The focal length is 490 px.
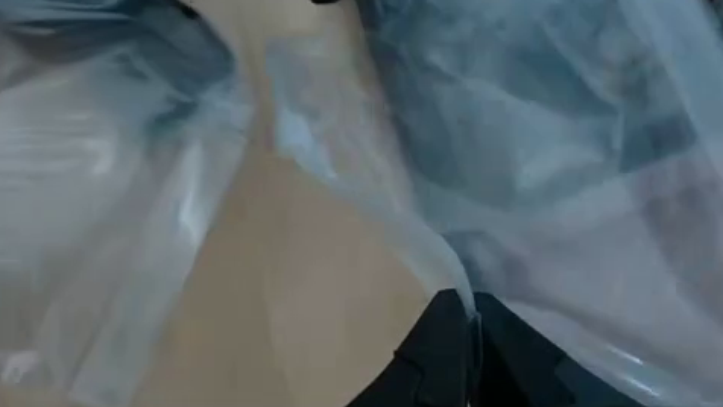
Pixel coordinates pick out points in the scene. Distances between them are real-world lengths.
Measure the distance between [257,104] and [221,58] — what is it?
0.031m

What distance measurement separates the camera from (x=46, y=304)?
0.201 metres

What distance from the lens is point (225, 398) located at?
0.737 feet

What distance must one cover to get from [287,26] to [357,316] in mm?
195

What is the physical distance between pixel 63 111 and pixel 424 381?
0.227 meters

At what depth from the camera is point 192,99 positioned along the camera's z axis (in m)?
0.274

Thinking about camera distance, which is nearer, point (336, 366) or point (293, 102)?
point (336, 366)

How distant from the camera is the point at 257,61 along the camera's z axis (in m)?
0.310

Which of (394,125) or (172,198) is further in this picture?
(394,125)

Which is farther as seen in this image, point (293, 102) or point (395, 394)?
point (293, 102)

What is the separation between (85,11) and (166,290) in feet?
0.434

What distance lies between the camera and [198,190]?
0.256m

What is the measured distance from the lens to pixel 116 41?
0.831ft

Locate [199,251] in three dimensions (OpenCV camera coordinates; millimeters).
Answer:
(-77, 23, 245)

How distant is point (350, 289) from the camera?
11.29 inches

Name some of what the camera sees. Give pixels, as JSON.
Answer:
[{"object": "clear bag", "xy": [445, 283]}]

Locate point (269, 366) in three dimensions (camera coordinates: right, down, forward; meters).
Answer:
(-0.044, 0.079, 0.242)

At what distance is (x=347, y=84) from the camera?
0.352 m
